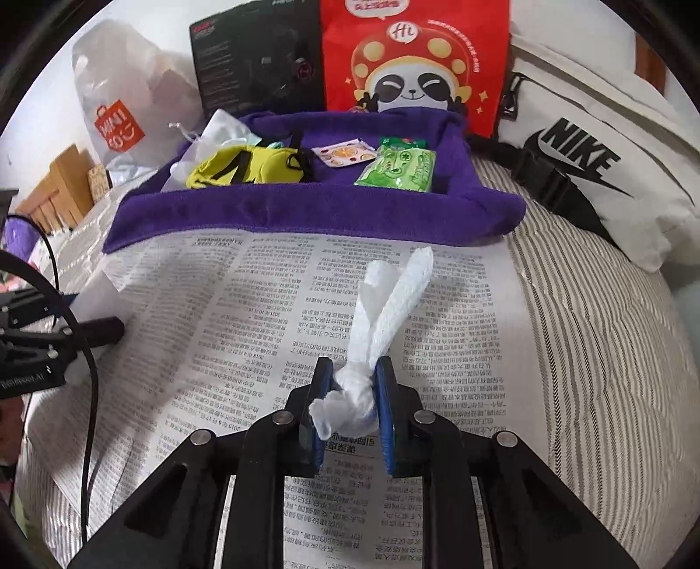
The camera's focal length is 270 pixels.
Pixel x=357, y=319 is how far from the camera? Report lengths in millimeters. 127 mm.
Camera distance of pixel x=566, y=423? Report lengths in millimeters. 98 mm.
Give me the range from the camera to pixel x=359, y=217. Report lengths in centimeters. 17.3 cm.
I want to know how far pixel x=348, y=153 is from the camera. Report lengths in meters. 0.261 m.
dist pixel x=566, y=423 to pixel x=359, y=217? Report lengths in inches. 7.0 in.
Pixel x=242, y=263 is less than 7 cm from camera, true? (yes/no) No.
